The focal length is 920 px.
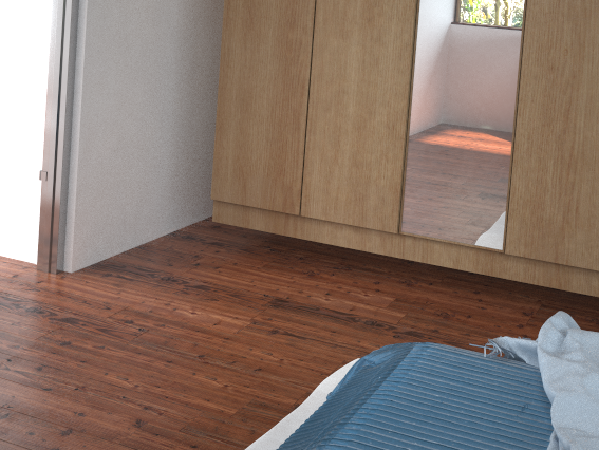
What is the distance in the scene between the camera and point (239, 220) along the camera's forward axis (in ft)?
13.6

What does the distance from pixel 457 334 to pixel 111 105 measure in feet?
5.40

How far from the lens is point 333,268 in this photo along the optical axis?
4.07 m

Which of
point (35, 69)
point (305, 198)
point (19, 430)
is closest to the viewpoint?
point (19, 430)

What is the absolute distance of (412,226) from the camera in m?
3.79

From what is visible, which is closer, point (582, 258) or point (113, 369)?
point (113, 369)

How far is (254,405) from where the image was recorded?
2.83 meters

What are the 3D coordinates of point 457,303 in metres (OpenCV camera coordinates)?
(0.63, 0.30, 3.75)

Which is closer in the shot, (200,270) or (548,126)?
(548,126)

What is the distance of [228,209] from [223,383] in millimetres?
1342

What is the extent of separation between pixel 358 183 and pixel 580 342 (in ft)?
5.29

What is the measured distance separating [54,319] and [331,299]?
103 centimetres

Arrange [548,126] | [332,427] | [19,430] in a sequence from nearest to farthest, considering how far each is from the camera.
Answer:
[332,427], [19,430], [548,126]

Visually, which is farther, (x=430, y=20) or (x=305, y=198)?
(x=305, y=198)

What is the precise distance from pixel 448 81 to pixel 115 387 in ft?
5.49

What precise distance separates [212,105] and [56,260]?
1175mm

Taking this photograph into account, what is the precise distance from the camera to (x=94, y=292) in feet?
11.9

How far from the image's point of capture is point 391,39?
143 inches

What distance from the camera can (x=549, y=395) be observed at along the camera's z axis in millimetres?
2141

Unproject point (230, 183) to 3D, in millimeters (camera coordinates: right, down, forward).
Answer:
(-300, -185, 4102)

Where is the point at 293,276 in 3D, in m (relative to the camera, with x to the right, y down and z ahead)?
(-0.02, 0.20, 3.94)

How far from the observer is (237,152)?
13.3 feet

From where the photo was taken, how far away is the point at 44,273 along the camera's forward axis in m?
3.80
